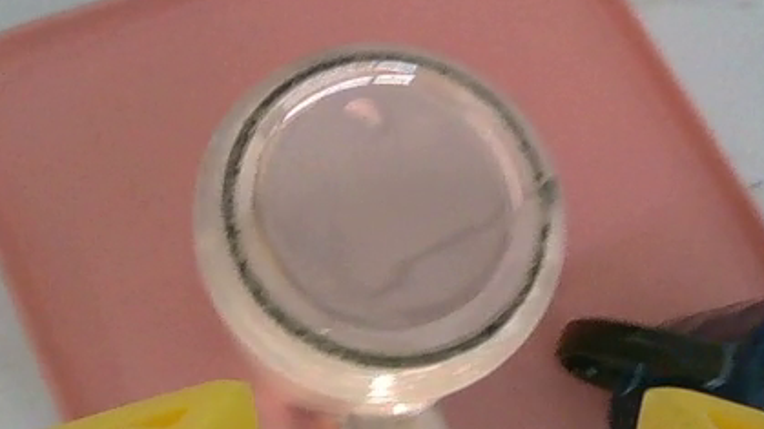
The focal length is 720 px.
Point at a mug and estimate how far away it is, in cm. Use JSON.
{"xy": [378, 207], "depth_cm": 15.9}
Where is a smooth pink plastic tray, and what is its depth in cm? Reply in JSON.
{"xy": [82, 115], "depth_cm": 26.2}
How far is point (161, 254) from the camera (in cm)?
25.4
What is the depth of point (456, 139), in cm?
16.7
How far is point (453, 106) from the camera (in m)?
0.17
